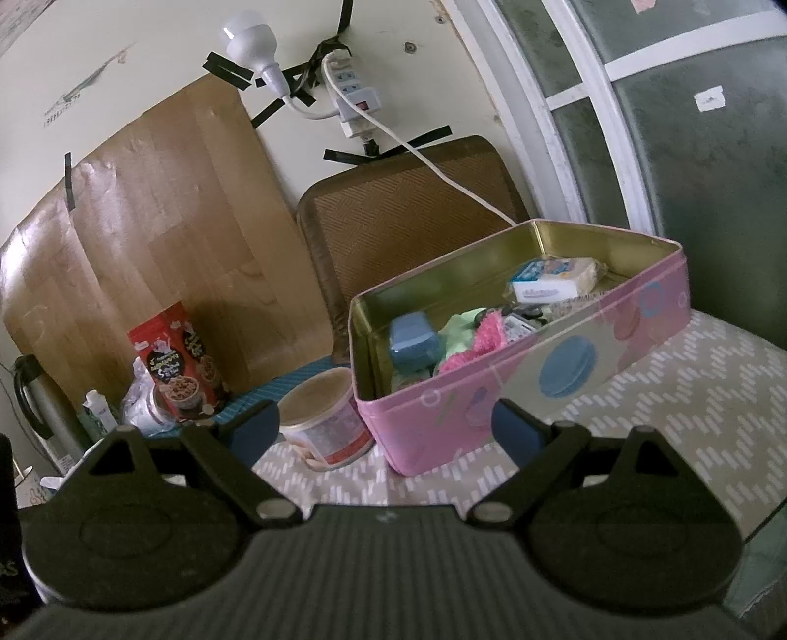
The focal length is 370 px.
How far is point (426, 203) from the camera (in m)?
0.558
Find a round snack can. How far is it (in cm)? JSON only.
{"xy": [325, 426], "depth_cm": 27.3}
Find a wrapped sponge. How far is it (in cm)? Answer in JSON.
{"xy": [554, 286], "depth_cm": 36.6}
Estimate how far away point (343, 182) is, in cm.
54.9
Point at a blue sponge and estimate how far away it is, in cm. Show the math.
Position in the image: (412, 342)
Edge pixels: (388, 349), (441, 336)
Size in pixels = √((441 − 388)² + (349 − 336)²) = 55 px
True size ≈ 5.1 cm
Depth = focal length × true size / size in pixels = 370 × 5.1 / 55 = 34.3 cm
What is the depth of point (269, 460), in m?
0.334
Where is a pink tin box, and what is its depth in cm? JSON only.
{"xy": [517, 389], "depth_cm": 23.1}
